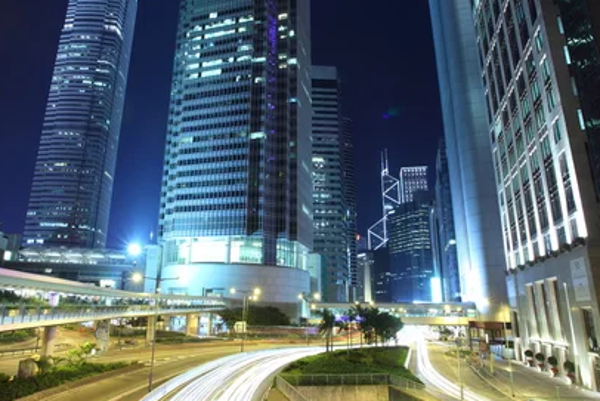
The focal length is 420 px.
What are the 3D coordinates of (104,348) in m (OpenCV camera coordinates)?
(-29.52, 22.03, 61.21)

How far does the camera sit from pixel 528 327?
72.1 metres

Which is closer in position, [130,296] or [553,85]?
[553,85]

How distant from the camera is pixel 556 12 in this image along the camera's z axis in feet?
197

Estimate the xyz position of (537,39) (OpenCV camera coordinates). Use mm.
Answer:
(33415, -23170, 63177)

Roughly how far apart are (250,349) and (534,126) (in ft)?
186

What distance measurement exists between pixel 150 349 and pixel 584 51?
238 ft

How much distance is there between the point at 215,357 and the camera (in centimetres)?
5891

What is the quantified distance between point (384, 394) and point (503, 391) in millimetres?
14074

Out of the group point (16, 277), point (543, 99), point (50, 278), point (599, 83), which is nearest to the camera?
point (16, 277)

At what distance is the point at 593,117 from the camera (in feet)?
172

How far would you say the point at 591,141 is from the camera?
53173 mm

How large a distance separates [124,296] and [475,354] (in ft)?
210

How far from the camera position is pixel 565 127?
55642mm

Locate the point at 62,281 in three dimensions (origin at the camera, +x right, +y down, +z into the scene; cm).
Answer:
(-2530, 860, 4269)

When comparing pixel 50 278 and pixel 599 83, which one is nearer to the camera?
pixel 50 278

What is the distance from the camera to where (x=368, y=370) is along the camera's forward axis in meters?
45.0

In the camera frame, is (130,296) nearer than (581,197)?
No

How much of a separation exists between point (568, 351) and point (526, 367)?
52.3 ft

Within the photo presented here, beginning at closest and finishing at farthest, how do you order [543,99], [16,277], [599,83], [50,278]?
[16,277] → [50,278] → [599,83] → [543,99]

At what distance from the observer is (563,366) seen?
182 feet

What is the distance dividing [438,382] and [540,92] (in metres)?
42.5

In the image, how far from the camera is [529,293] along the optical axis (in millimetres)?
71437
